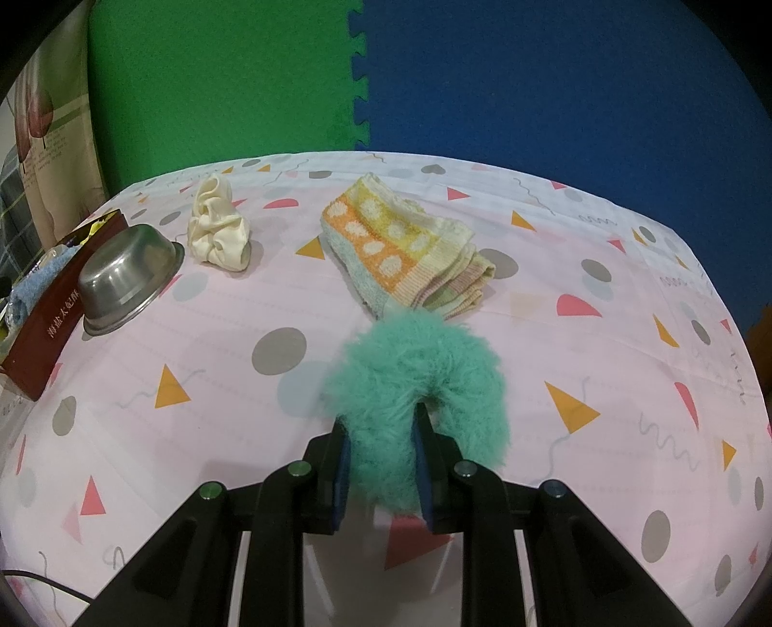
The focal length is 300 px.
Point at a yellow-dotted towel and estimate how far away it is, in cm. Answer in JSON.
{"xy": [403, 255], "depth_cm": 15.5}
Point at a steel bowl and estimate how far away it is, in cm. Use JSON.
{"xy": [138, 262], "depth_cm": 17.5}
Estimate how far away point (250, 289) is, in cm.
18.8
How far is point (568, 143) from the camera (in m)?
0.285
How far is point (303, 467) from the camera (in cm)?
7.5
